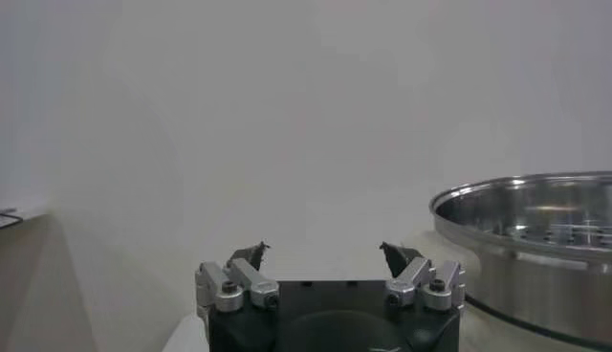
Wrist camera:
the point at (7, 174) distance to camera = 611 millimetres
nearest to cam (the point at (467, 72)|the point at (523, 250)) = the point at (523, 250)
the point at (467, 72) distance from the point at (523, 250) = 460 millimetres
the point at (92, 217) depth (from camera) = 632 millimetres
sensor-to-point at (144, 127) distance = 601 millimetres
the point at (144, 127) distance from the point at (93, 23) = 202 millimetres
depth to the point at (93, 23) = 564 millimetres
